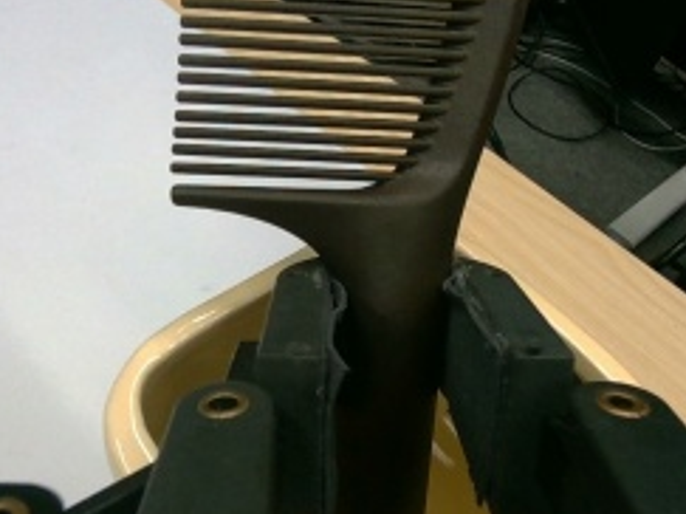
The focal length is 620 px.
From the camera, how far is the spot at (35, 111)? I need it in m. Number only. 0.302
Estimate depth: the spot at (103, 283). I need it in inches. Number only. 9.5
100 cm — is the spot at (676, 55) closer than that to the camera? No
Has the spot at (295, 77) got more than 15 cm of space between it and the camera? No
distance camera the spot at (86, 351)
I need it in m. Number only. 0.222
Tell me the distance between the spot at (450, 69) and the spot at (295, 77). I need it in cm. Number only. 2.2
